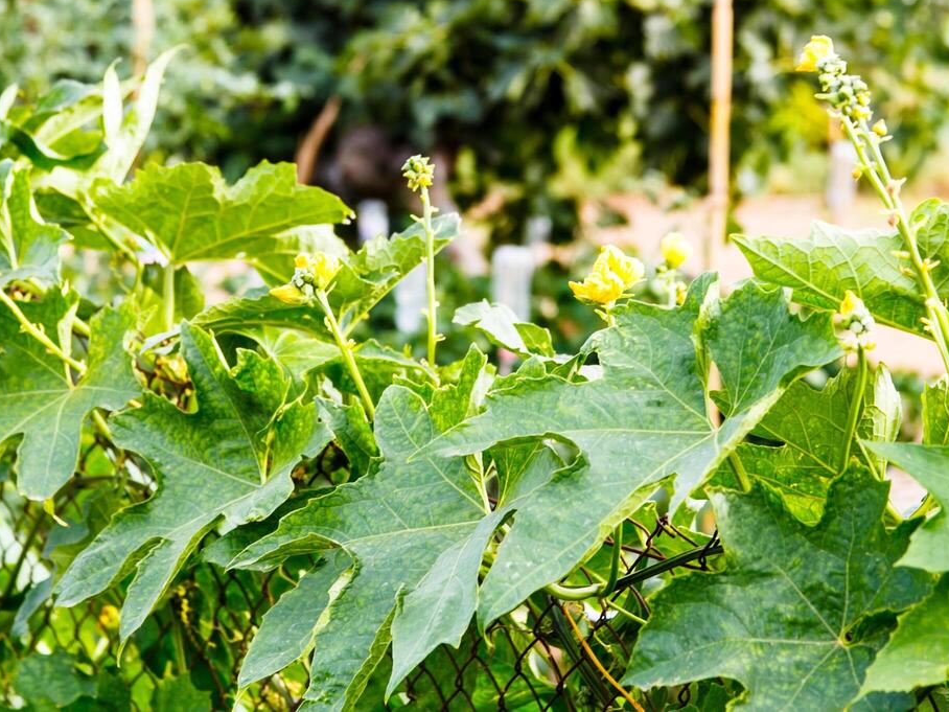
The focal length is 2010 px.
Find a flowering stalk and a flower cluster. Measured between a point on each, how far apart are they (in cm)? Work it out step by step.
Flowering stalk: at (878, 171), depth ~ 103.6 cm
Flower cluster: at (837, 83), depth ~ 103.4 cm
Difference in the image plane ~ 5.0 cm
Depth difference = 103.6 - 103.4 = 0.2 cm
Straight-line distance = sqrt(difference in the image plane**2 + depth difference**2) = sqrt(5.0**2 + 0.2**2) = 5.0 cm
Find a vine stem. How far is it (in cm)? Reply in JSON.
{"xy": [905, 231], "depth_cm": 101.9}
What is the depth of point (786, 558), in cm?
102.1
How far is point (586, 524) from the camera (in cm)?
101.0
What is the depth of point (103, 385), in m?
1.328
